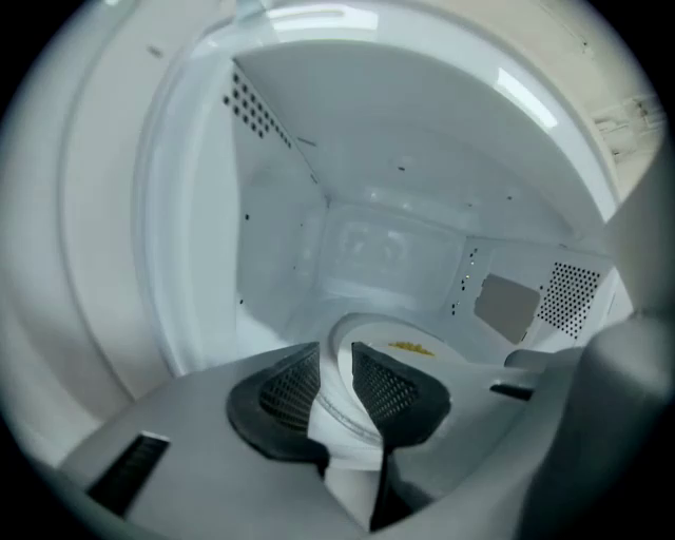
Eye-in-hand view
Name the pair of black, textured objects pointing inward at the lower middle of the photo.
gripper fingertips
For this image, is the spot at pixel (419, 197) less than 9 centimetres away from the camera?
No.
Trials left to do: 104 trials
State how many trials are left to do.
104 trials
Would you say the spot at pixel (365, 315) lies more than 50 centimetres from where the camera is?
No.
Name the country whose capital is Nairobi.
Kenya
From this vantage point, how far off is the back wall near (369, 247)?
Looking through the camera, the back wall near (369, 247) is about 29.1 centimetres away.
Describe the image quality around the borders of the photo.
The view is strongly curved by a wide-angle lens, and the corners are dark.
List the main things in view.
microwave interior, white plate, yellow food, gripper fingers
